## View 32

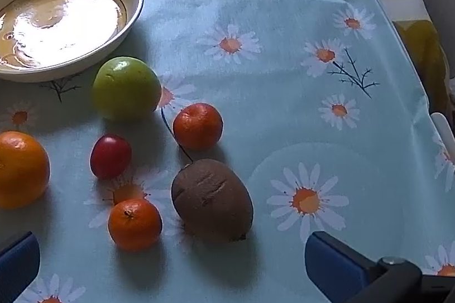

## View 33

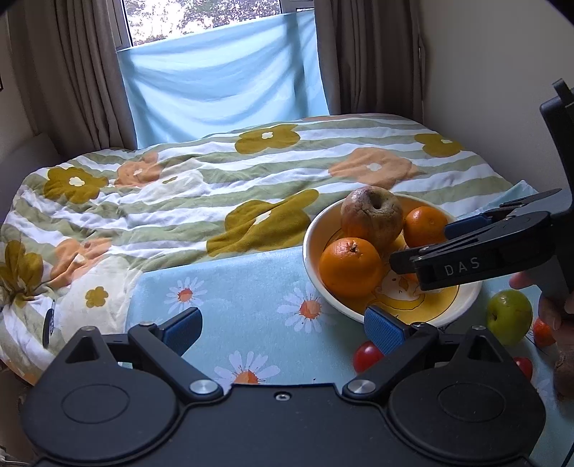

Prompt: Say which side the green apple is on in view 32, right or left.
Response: left

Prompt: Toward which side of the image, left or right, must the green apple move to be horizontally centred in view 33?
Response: left

